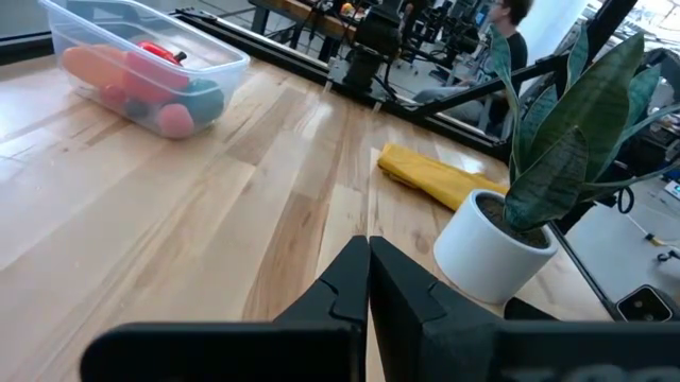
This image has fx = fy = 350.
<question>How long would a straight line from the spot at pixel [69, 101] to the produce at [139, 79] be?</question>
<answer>About 3.1 in.</answer>
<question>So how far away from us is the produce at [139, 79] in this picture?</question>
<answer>About 12.5 in.</answer>
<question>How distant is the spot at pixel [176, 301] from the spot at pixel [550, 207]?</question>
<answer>About 11.8 in.</answer>
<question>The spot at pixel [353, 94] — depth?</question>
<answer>About 27.3 in.</answer>
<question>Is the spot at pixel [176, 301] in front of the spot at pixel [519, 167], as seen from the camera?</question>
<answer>Yes.</answer>
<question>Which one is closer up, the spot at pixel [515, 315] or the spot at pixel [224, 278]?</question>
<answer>The spot at pixel [224, 278].</answer>
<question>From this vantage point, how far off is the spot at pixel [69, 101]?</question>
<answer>About 13.1 in.</answer>
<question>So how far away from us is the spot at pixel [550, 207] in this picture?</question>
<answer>About 11.6 in.</answer>
